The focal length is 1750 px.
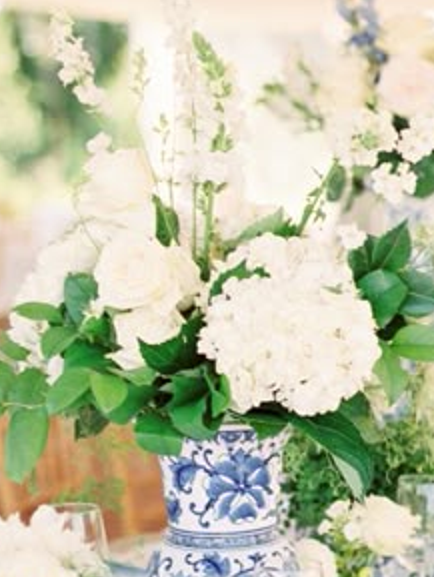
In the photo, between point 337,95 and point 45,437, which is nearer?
point 45,437

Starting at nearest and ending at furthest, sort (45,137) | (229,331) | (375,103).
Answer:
(229,331) < (375,103) < (45,137)

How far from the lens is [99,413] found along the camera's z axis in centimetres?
196

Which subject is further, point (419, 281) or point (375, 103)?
point (375, 103)

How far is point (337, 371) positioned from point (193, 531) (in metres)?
0.28

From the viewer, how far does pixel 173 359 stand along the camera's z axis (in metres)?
1.82

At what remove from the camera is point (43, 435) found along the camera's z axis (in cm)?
191

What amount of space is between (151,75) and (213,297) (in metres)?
0.24

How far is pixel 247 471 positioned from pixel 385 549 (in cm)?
22

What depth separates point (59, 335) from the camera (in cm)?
187

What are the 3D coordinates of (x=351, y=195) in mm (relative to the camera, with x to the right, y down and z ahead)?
(227, -158, 2959)

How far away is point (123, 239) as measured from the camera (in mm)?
1787

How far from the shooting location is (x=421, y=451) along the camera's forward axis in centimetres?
217

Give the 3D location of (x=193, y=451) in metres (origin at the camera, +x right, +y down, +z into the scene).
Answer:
(-0.03, 0.18, 1.89)

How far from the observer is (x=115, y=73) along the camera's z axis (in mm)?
19593

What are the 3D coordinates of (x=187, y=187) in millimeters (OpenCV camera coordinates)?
(-33, -111, 1918)

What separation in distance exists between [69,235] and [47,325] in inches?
4.0

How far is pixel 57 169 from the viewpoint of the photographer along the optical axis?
1934 centimetres

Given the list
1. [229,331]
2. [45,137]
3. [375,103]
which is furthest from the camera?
[45,137]

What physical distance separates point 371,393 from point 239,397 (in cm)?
23

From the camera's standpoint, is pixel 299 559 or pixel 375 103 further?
pixel 375 103

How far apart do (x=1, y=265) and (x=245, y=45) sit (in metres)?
5.97

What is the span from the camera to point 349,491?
2098 mm
